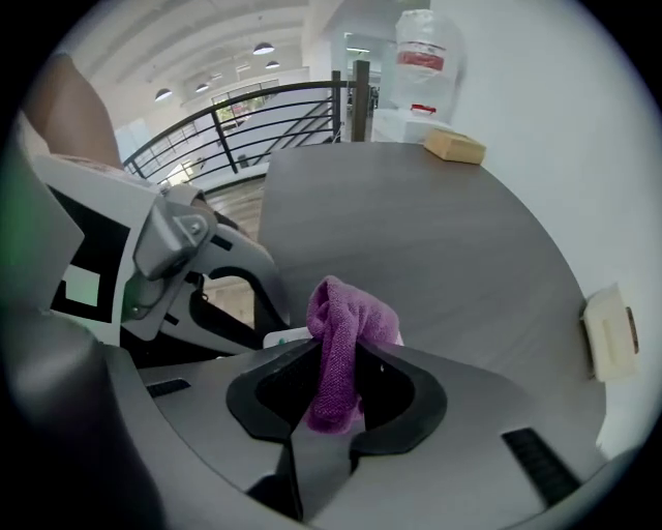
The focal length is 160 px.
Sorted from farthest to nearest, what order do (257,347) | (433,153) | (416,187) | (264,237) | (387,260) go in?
(433,153) > (416,187) > (264,237) > (387,260) > (257,347)

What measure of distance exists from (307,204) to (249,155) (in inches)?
107.61

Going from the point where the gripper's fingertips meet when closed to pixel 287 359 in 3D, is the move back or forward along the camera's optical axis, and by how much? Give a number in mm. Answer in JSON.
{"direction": "back", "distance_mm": 37}

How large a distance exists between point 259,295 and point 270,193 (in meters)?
0.260

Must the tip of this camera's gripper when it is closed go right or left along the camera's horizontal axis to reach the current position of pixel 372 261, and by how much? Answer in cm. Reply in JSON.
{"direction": "right", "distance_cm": 5.5}

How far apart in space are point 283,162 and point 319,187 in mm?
197

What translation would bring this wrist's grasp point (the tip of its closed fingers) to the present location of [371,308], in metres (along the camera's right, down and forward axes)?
(0.033, -0.018, 0.008)

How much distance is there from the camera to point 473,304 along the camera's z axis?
169 mm

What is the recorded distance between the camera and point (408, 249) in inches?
8.57

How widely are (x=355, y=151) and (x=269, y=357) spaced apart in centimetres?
53.1

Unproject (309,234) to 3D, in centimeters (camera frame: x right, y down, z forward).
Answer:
(-4.2, -4.3, 23.5)

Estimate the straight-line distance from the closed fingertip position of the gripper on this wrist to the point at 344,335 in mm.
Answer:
18

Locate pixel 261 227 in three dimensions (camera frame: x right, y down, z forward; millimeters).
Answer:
(-130, -61, 247)

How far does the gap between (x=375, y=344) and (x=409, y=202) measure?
27.8 cm

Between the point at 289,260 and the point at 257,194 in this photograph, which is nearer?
the point at 289,260

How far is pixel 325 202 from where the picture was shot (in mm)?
277

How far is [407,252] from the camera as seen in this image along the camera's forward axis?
215mm

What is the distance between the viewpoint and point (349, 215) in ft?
0.840

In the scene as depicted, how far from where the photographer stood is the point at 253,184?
1900 millimetres

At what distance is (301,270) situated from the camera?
7.93 inches

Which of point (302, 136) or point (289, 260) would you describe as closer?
point (289, 260)

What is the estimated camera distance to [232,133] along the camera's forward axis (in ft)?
5.415

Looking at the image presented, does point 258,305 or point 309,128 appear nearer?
point 258,305

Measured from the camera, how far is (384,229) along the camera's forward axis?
240 mm

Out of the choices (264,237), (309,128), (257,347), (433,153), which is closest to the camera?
(257,347)

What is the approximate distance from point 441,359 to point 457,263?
0.198m

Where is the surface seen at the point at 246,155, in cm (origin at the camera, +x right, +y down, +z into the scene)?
(-145.3, -171.2, 200.1)
